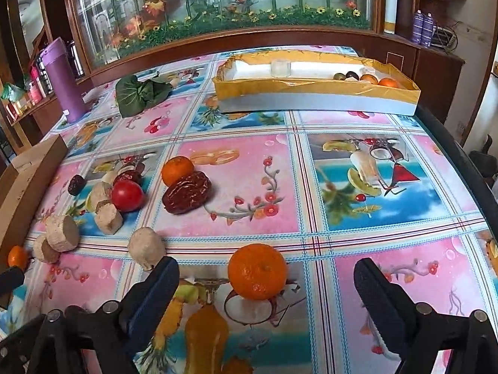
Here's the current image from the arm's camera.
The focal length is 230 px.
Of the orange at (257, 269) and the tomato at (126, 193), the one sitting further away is the tomato.
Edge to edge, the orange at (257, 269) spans 35 mm.
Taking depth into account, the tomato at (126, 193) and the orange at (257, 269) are 139 mm apart.
